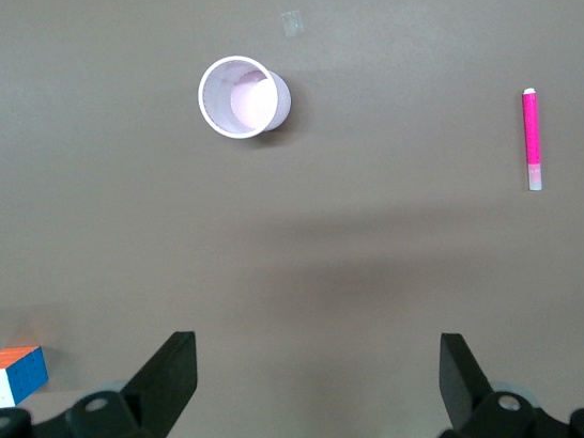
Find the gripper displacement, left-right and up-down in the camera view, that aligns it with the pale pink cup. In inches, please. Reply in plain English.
Move 5.0 inches left and 5.7 inches up.
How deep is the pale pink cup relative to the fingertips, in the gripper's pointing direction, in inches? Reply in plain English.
I'd say 15.8 inches.
